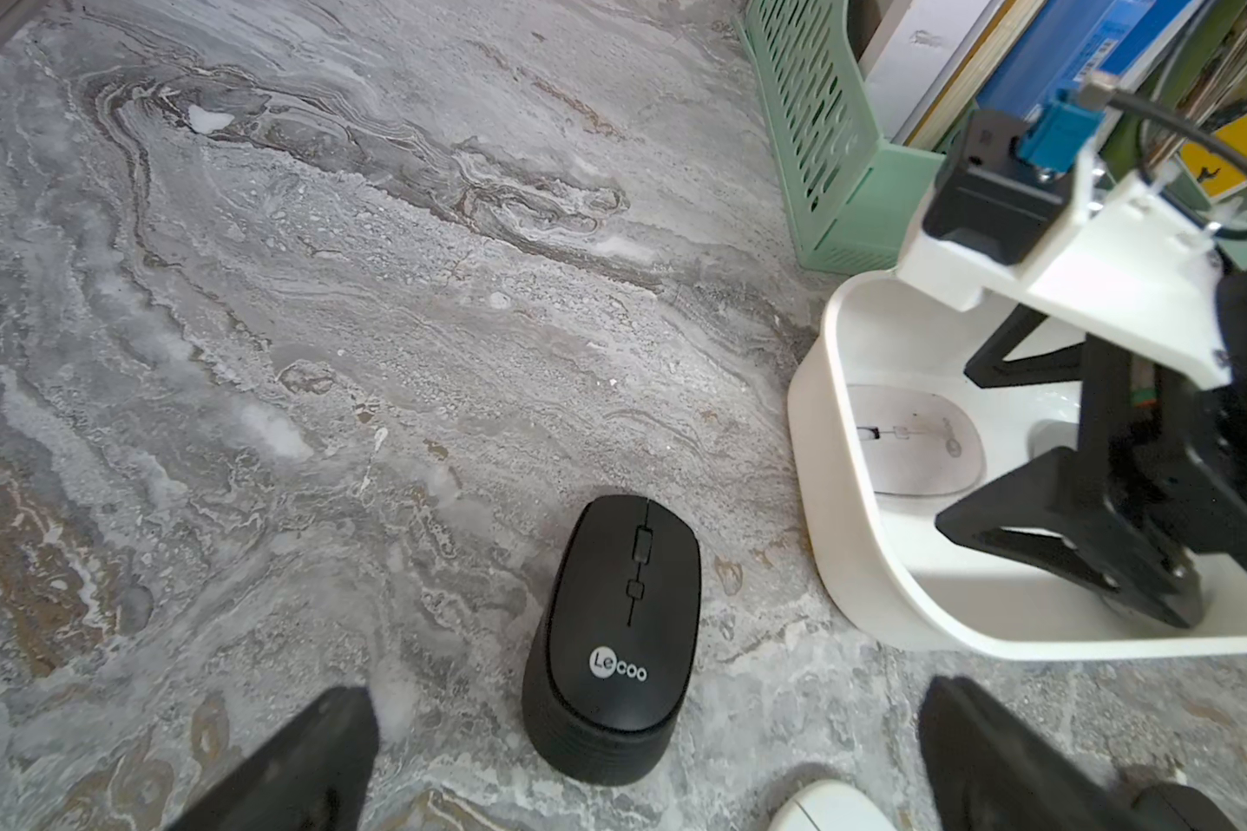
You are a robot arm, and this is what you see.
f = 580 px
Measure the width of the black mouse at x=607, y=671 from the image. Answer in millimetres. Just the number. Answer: 55
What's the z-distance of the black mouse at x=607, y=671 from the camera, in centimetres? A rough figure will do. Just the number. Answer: 20
